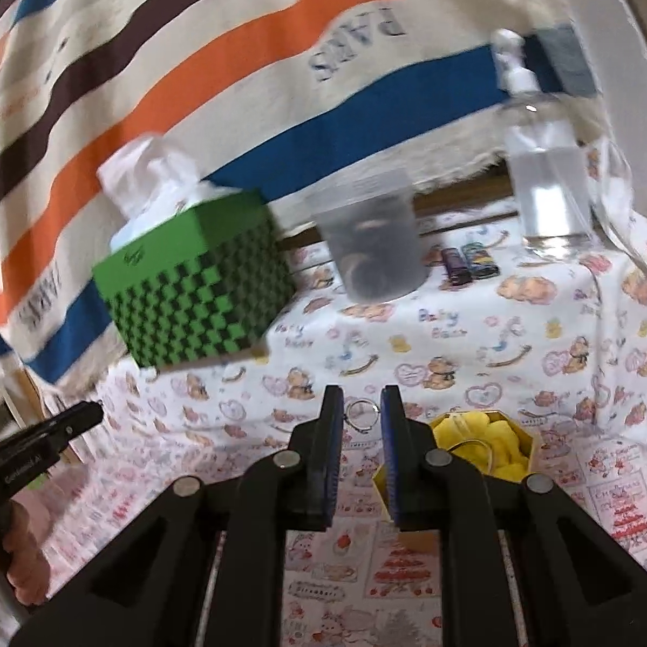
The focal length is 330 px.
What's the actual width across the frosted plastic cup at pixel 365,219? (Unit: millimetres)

77 millimetres

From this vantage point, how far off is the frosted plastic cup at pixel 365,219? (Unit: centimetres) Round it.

26 centimetres

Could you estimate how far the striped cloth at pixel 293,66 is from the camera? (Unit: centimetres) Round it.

27 centimetres

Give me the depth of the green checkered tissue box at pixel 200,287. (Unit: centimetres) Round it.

26 centimetres

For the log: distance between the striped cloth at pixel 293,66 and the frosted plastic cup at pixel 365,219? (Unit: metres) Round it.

0.20 metres

